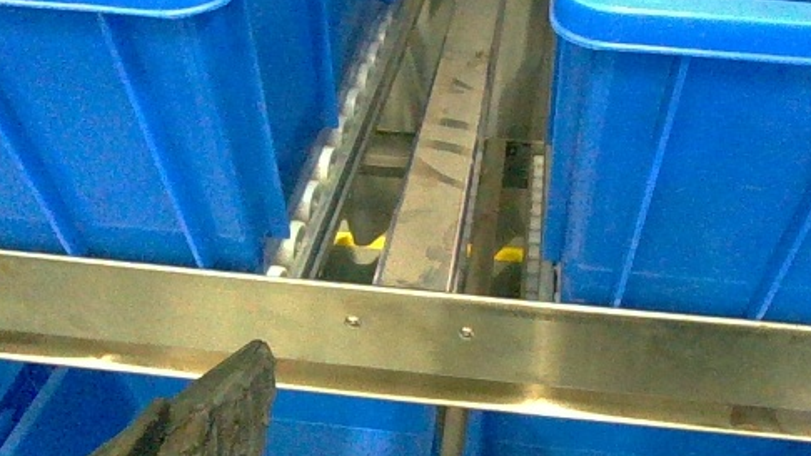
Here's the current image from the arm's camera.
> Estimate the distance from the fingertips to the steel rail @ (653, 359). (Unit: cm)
22.0 centimetres.
